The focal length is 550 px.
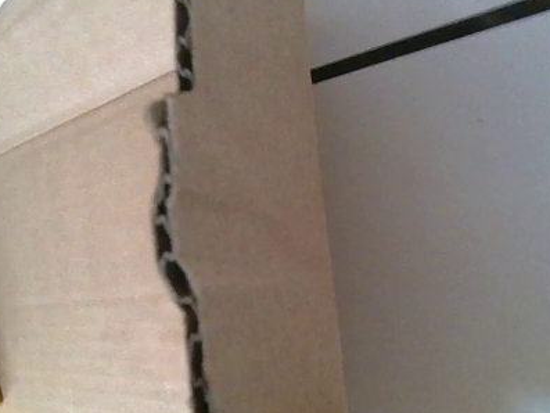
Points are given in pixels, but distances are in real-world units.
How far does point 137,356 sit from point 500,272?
0.132 m

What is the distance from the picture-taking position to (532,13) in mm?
107

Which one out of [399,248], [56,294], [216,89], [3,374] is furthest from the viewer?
[3,374]

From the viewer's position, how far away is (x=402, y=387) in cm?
12.4

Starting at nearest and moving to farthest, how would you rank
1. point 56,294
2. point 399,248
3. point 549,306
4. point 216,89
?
point 216,89, point 549,306, point 399,248, point 56,294

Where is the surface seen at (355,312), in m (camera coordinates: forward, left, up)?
(0.133, -0.020, -0.026)

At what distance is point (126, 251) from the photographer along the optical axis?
0.645 ft

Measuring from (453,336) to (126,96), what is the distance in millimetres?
136

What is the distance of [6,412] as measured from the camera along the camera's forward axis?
0.263 metres

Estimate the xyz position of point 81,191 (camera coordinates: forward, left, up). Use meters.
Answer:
(0.217, 0.074, 0.005)

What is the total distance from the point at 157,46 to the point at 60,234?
95 millimetres

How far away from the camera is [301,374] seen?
72 mm

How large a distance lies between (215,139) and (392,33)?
0.079 metres

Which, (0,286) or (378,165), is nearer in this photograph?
(378,165)

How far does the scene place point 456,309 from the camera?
116mm

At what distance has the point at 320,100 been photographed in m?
0.142

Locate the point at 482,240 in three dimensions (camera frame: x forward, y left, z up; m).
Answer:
(0.112, -0.044, -0.007)

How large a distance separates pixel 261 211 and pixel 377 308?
0.069 meters

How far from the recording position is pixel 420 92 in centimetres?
12.3

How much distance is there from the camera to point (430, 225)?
121 mm

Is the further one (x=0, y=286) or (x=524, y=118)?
(x=0, y=286)

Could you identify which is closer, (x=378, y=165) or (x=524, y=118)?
(x=524, y=118)
